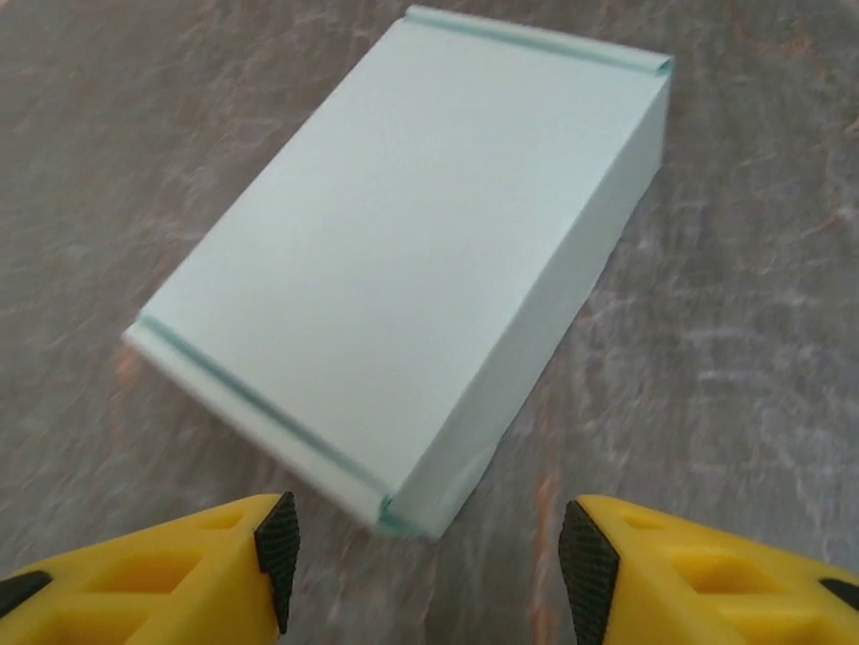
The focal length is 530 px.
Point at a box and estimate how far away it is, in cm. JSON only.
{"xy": [371, 312], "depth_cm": 13.7}
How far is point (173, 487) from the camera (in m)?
0.179
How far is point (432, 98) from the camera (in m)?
0.169
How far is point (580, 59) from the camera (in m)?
0.162
